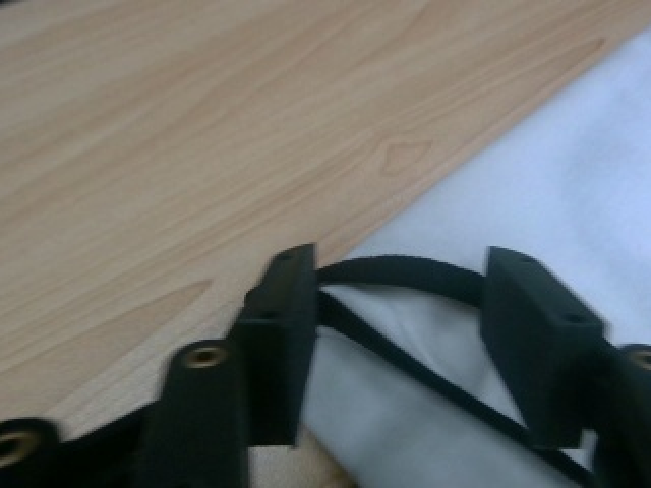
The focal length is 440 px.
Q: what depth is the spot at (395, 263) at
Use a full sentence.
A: The z-distance from the camera to the spot at (395, 263) is 4.0 in.
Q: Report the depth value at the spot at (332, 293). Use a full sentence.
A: From where the picture was taken, the spot at (332, 293) is about 3.9 in away.
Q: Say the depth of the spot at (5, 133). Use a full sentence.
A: The spot at (5, 133) appears at a camera distance of 6.9 in.
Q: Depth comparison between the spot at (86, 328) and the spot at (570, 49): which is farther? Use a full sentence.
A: When the spot at (86, 328) and the spot at (570, 49) are compared by camera distance, the farther is the spot at (570, 49).
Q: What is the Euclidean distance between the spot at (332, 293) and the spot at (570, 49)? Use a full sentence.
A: The direct distance between the spot at (332, 293) and the spot at (570, 49) works out to 5.8 in.
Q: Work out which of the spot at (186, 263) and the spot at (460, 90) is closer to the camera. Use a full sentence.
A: Of the spot at (186, 263) and the spot at (460, 90), the lower depth value goes to the spot at (186, 263).
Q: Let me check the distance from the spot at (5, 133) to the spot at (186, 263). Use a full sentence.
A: The distance separating the spot at (5, 133) and the spot at (186, 263) is roughly 4.0 in.
